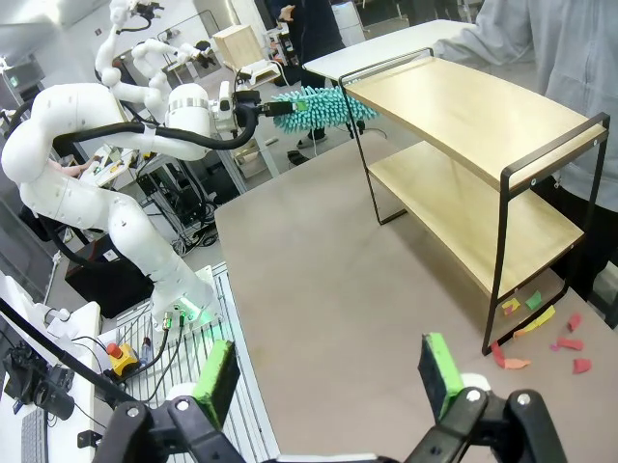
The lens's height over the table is 55.8 centimetres.
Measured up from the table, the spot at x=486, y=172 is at 33.6 centimetres.
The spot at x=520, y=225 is 16.0 centimetres above the table.
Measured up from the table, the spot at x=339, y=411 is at 0.0 centimetres.
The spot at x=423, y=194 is 15.9 centimetres above the table.
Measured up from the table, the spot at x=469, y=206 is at 16.0 centimetres.
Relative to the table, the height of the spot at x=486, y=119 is 33.7 centimetres.
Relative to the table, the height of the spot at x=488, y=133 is 33.7 centimetres.
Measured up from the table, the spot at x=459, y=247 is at 15.8 centimetres.
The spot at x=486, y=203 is 16.0 centimetres above the table.
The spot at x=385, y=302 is 0.0 centimetres above the table.
